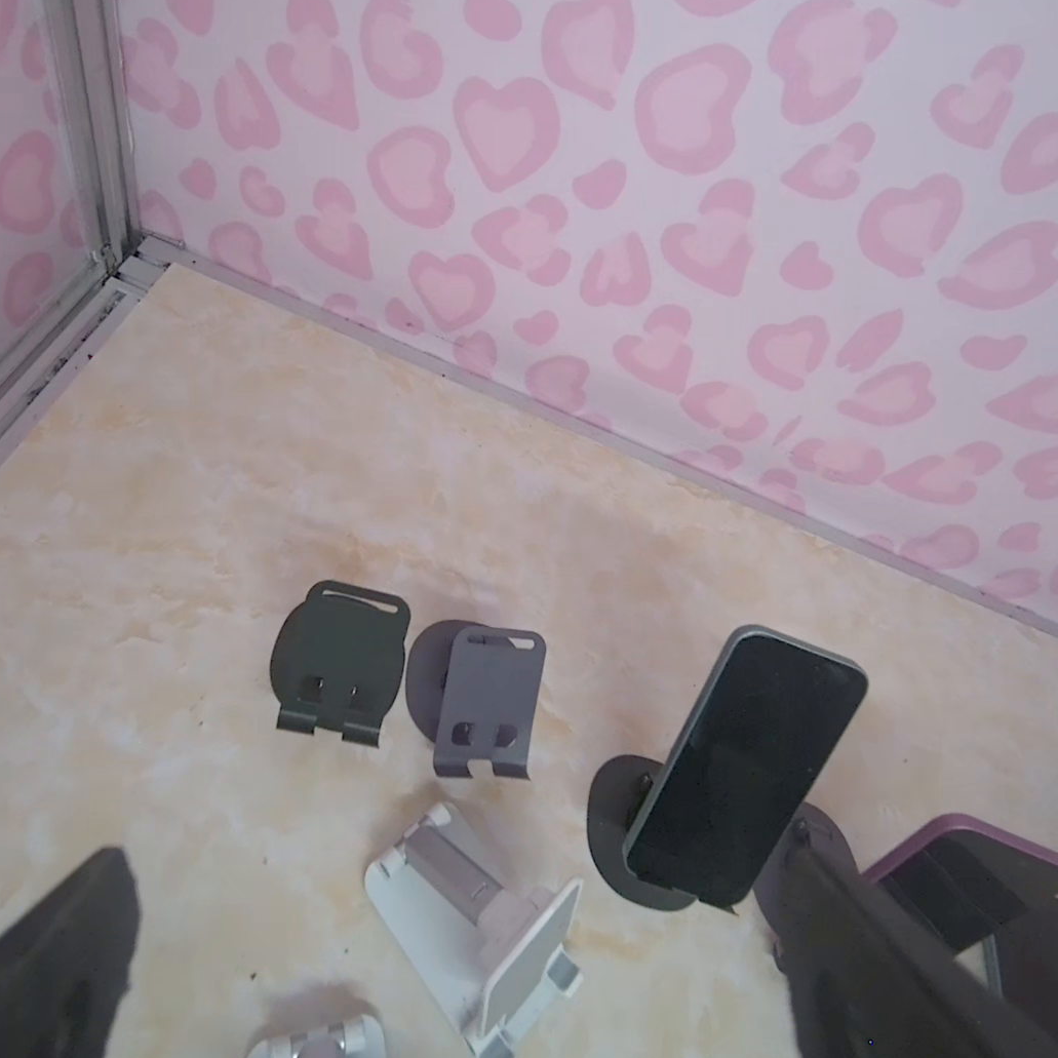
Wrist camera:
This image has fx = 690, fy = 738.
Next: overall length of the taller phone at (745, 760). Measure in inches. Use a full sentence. The longest side of the taller phone at (745, 760) is approximately 5.7 inches.
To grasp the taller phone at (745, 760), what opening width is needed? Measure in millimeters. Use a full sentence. The physical width of the taller phone at (745, 760) comes out to 72 millimeters.
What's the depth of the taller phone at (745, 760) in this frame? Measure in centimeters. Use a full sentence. The taller phone at (745, 760) has a depth from the camera of 34.5 centimeters.
